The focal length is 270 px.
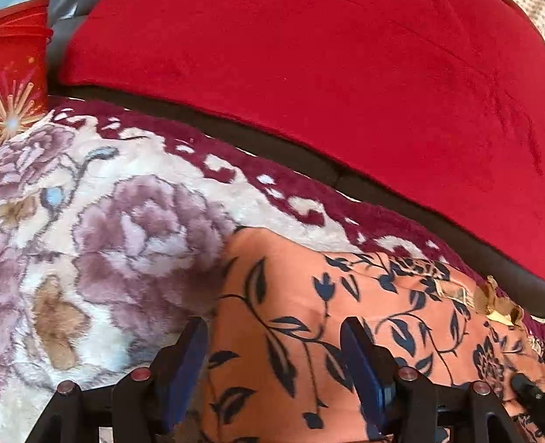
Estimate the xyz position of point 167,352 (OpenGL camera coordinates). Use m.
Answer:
(-0.037, -0.045, -0.082)

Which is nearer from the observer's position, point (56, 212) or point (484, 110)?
point (56, 212)

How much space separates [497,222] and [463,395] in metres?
0.389

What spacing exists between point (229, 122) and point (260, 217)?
0.162 m

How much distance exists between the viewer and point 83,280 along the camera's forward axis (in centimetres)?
14.6

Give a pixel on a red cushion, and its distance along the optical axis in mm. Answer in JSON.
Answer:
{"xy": [339, 61], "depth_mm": 297}

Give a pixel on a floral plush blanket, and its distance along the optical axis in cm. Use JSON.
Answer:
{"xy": [54, 250], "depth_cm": 14.9}

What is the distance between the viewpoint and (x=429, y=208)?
1.073 feet

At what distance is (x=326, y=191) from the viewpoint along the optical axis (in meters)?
0.319

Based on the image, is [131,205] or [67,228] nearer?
[67,228]

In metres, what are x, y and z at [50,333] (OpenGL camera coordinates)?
(-0.139, -0.064, -0.115)

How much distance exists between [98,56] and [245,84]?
25.9 cm

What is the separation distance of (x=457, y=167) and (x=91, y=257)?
423mm

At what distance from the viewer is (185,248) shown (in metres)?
0.195

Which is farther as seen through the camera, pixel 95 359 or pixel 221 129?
pixel 221 129

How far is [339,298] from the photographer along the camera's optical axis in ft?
0.467

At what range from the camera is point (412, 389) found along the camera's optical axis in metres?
0.061

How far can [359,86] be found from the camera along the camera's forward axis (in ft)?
0.992

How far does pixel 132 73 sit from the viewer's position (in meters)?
0.314
